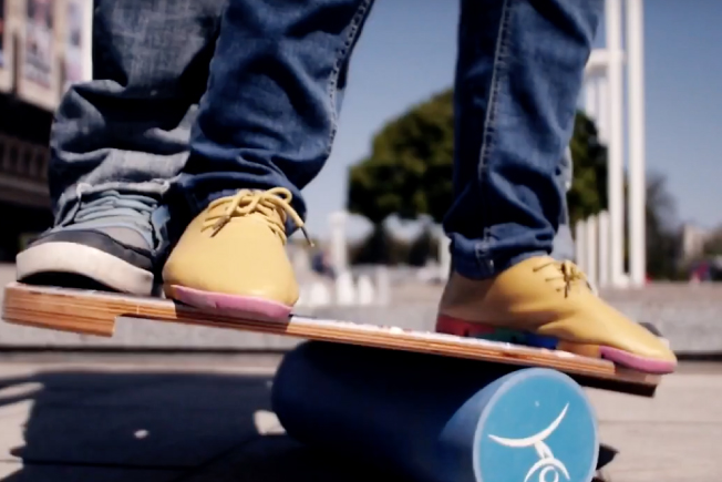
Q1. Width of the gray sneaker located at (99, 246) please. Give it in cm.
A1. Approx. 10.4 cm

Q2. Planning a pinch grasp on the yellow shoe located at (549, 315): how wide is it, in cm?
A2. Approx. 10.0 cm

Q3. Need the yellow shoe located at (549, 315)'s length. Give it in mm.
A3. Approx. 273 mm

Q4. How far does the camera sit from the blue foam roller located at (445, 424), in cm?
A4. Approx. 143.9 cm

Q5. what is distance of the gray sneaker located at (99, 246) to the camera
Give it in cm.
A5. Approx. 139.0 cm

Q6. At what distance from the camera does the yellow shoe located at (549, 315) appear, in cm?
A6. Approx. 156.4 cm

